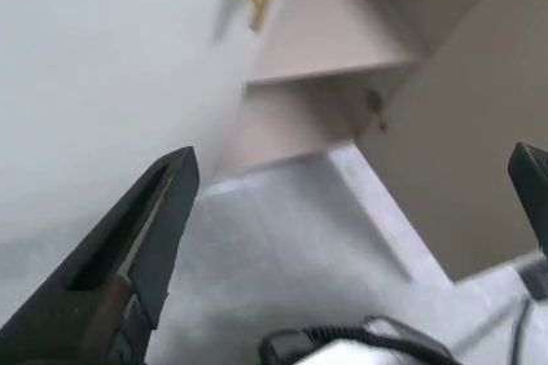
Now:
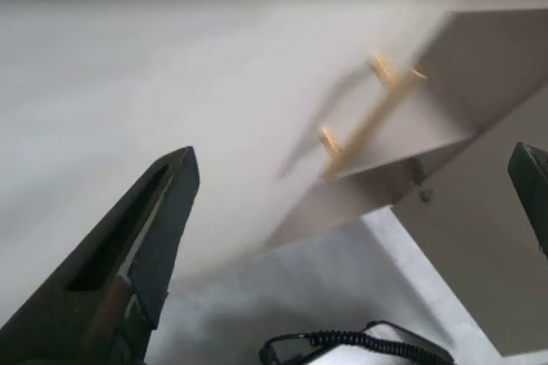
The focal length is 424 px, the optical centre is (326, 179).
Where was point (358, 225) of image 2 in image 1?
[321, 161]
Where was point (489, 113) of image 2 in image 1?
[435, 33]
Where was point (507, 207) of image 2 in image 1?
[454, 126]
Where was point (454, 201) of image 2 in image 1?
[408, 127]
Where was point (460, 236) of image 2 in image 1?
[415, 162]
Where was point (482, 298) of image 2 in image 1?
[437, 223]
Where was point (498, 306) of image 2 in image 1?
[451, 229]
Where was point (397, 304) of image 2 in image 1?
[359, 237]
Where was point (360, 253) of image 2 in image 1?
[324, 187]
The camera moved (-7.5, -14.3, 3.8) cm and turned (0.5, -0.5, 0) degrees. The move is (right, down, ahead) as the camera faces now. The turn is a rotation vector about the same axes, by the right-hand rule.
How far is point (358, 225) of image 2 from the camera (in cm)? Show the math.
In image 1: (321, 161)
Lens distortion: small
Corrected for the turn = (321, 161) rotated by (-0.5, 0.5, 0) degrees = (325, 165)
Shift in y = 165 - 225 = -60 px
Pixels from centre = 165 - 179 = -14 px
Depth = (focal length · move down - pixels from centre · move ahead) / shift = (424 · (-14.3) - (-14) · 3.8) / (-60) = (-6063.2 - (-53.2)) / (-60) = -6010 / (-60) = 100.2 cm
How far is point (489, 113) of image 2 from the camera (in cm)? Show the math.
In image 1: (435, 33)
Lens distortion: small
Corrected for the turn = (435, 33) rotated by (-0.5, 0.5, 0) degrees = (439, 37)
Shift in y = 37 - 113 = -76 px
Pixels from centre = 37 - 179 = -142 px
Depth = (focal length · move down - pixels from centre · move ahead) / shift = (424 · (-14.3) - (-142) · 3.8) / (-76) = (-6063.2 - (-539.6)) / (-76) = -5523.6 / (-76) = 72.7 cm
